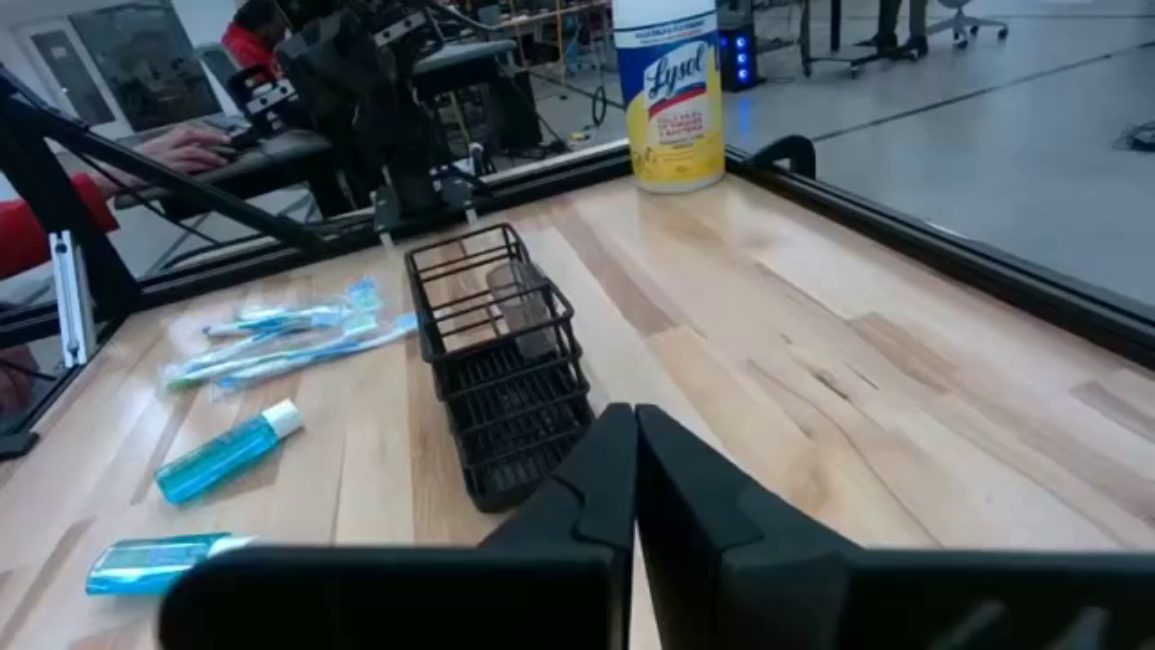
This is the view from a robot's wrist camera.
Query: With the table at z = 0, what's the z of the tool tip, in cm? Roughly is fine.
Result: 17 centimeters
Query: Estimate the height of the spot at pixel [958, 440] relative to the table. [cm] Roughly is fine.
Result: 0 centimeters
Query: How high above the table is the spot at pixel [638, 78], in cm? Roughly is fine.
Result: 13 centimeters
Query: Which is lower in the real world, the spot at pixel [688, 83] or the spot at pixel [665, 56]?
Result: the spot at pixel [688, 83]
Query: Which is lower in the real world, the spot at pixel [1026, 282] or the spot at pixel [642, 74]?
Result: the spot at pixel [1026, 282]
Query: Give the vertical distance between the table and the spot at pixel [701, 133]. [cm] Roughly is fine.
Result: 6 centimeters
